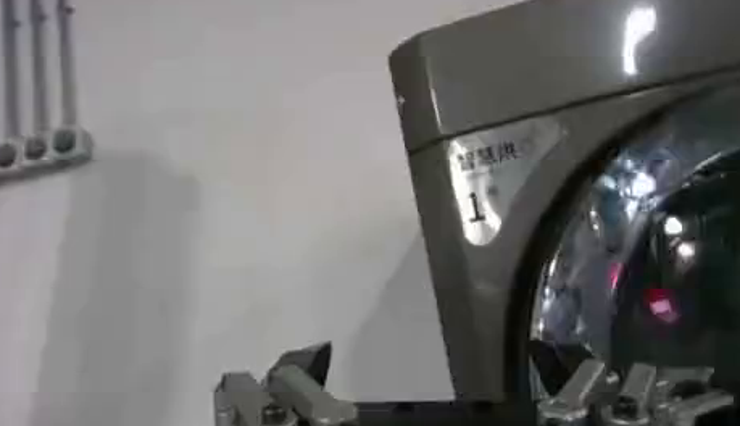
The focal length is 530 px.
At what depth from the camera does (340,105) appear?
4.747 feet

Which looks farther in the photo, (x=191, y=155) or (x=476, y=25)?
(x=191, y=155)

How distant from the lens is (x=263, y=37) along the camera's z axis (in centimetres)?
153.2

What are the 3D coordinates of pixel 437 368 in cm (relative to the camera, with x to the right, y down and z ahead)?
(16.6, 37.7, 127.2)

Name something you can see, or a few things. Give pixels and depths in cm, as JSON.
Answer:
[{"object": "dryer", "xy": [671, 39], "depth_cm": 54.0}]

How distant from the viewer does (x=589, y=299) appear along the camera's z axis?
1.570 ft

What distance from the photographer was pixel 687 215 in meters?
0.489

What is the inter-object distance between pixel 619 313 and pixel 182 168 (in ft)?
4.274

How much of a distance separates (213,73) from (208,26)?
0.147 metres

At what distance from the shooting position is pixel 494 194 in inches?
21.51

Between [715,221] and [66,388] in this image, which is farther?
[66,388]

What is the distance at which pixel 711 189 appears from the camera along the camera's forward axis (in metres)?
0.484

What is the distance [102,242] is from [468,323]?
1312mm

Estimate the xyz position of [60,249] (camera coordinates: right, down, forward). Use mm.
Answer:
(-876, 104, 1568)

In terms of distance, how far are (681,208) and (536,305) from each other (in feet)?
0.549

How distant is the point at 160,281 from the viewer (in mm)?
1481

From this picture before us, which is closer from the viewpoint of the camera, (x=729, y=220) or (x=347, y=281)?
(x=729, y=220)

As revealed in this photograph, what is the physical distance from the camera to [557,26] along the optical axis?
56.1cm
